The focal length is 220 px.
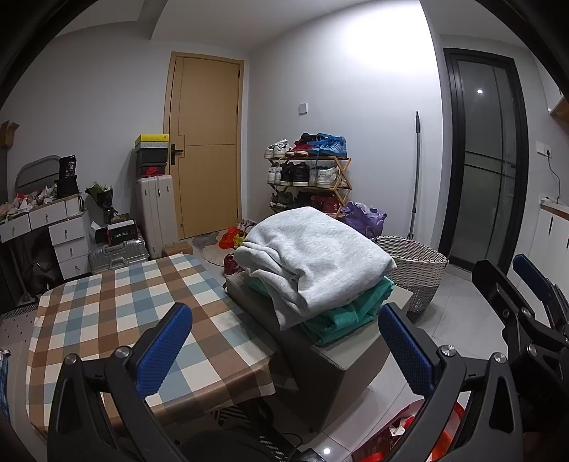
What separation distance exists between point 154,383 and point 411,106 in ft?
4.480

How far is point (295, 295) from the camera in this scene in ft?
0.895

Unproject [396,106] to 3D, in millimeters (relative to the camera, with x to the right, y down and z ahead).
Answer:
(638, -763, 934)

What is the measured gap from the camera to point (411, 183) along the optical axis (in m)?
1.011

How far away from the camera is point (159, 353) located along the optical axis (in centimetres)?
7.2

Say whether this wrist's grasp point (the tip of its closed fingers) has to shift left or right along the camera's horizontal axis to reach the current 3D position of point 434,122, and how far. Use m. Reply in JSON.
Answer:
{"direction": "right", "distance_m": 0.801}

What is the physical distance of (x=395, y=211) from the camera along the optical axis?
1120 millimetres

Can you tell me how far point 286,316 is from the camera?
0.273 m

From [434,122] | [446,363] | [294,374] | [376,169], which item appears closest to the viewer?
[446,363]

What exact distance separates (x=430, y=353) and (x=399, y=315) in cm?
2.8

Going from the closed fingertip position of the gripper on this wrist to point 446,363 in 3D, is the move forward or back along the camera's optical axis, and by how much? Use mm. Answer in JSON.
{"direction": "back", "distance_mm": 74}

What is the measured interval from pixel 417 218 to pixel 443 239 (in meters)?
0.405

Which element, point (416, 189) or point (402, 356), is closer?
point (402, 356)

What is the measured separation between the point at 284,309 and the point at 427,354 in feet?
0.741

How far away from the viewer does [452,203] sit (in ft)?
3.591

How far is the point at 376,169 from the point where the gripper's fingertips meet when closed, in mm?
1236

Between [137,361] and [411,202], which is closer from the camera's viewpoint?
[137,361]

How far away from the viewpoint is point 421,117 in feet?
2.806

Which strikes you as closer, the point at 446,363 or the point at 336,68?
the point at 446,363

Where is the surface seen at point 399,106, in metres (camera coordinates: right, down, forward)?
(0.653, -0.763, 0.920)

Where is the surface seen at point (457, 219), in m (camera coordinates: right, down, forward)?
(1.157, -0.148, 1.102)

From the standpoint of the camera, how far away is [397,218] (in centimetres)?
111.6

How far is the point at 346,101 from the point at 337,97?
0.085 m

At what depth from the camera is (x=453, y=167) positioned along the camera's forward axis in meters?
1.028

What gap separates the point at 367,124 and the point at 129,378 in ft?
4.607

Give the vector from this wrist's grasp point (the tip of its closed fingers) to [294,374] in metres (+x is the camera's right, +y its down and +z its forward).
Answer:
(0.018, 0.183, 0.178)

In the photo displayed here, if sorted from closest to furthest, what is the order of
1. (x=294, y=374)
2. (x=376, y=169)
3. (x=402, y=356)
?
(x=402, y=356) → (x=294, y=374) → (x=376, y=169)
